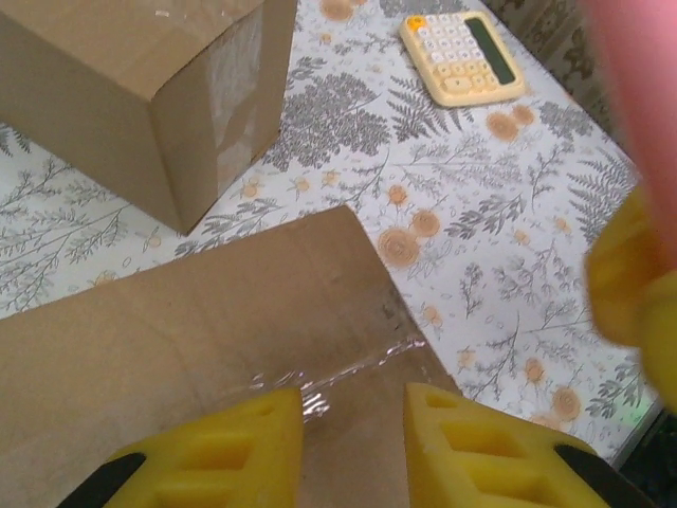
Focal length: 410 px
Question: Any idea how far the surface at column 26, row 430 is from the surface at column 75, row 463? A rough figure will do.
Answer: about 18 mm

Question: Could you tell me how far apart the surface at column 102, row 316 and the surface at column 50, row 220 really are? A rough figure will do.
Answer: about 221 mm

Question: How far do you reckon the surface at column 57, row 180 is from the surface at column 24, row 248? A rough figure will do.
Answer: about 60 mm

